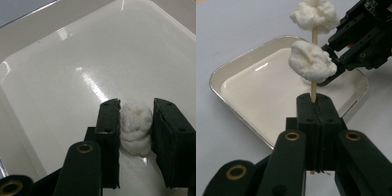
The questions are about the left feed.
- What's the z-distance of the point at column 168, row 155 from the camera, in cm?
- 7.3 centimeters
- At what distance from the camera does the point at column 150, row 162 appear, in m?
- 0.099 meters
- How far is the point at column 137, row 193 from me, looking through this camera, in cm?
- 9.6 centimeters
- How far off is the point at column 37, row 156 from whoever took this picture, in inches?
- 4.4 inches
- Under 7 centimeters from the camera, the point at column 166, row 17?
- No
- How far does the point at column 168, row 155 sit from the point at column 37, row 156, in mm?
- 72 millimeters
